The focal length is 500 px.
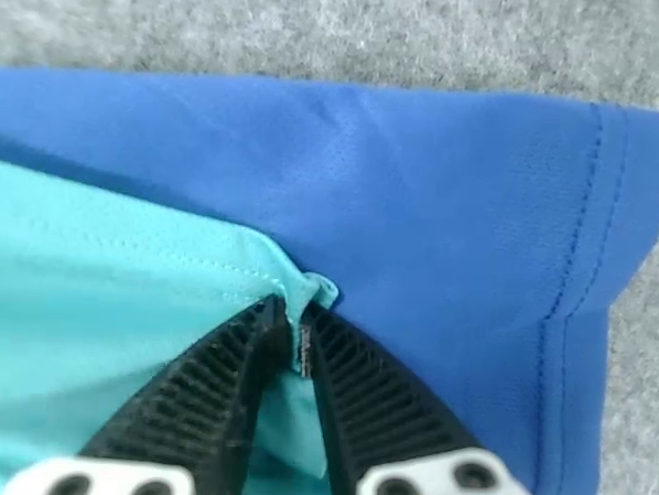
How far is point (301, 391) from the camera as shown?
0.123 metres

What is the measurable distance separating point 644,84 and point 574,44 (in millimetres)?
24

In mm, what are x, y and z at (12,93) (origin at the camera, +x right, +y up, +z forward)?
(-67, 33, 105)

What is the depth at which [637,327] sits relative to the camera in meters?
0.157

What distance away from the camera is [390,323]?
0.129m

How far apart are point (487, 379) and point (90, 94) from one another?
0.119 metres

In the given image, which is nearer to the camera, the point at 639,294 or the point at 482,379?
the point at 482,379

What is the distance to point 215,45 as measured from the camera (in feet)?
0.378

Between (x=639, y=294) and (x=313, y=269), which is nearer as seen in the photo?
(x=313, y=269)

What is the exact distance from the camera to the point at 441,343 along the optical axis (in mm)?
131

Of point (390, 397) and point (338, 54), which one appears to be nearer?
point (390, 397)

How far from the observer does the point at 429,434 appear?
0.086 m

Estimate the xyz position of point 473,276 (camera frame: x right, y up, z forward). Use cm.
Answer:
(3.6, -0.7, 12.5)

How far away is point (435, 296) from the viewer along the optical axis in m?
0.127

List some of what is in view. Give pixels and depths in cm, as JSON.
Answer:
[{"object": "folded blue shirt", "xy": [438, 196], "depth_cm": 11.8}]

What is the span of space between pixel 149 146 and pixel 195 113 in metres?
0.013

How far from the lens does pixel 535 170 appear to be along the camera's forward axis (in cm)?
11.4

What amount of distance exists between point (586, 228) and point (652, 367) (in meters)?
0.076
